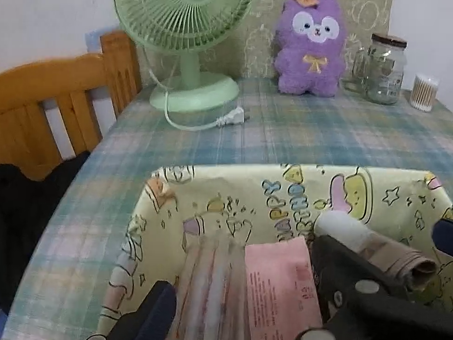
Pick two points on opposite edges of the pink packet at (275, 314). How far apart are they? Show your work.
True size ≈ 3.8 cm
Edges: (248, 317), (319, 311)
Size in the image = sqrt((319 - 248)^2 + (317 - 311)^2) = 71 px
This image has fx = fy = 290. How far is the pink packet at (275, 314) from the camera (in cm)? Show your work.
Distance from the camera = focal length * true size / size in the image = 290 * 3.8 / 71 = 15.5 cm
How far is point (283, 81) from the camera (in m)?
0.505
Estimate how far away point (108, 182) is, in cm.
31.6
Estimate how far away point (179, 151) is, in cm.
36.4
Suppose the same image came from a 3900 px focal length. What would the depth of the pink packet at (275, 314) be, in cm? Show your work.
Distance from the camera = focal length * true size / size in the image = 3900 * 3.8 / 71 = 208.7 cm
